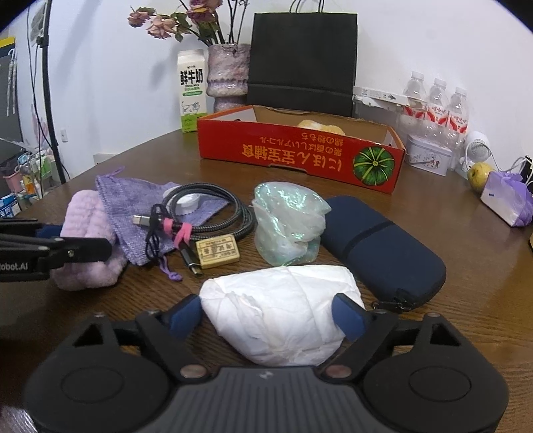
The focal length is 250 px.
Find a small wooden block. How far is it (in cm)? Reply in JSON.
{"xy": [215, 251], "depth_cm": 18.9}
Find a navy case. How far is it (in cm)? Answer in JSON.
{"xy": [402, 272], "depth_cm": 16.1}
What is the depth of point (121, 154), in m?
0.463
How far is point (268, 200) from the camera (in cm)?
18.2
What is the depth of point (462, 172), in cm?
47.1
